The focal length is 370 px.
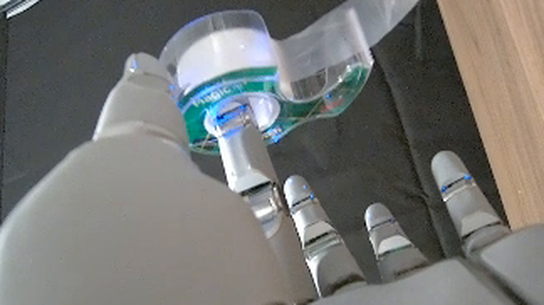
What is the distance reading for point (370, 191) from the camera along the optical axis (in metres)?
0.534

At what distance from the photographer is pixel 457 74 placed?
0.548 metres

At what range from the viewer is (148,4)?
787mm

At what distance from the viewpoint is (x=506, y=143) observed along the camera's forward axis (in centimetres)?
39.0

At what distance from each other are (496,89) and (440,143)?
14.2cm

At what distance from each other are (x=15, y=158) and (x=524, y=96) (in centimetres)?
85.7

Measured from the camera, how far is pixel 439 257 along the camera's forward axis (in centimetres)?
47.9

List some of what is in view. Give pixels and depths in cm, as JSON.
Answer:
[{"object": "tape roll", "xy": [251, 82], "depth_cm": 12.8}]

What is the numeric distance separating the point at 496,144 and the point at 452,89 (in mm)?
142

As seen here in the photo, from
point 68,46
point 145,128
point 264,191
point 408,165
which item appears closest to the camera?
point 145,128

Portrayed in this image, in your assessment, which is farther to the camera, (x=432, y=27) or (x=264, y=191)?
(x=432, y=27)

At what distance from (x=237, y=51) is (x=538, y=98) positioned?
0.293 metres

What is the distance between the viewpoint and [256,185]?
0.128 meters

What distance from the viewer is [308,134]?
590mm

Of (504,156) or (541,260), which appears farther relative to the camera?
(504,156)

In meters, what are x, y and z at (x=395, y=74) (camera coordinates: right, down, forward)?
(0.191, -0.108, 0.578)

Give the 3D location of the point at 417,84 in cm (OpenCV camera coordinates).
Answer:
(21.9, -9.2, 56.2)

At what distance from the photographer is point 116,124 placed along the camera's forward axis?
0.301 ft
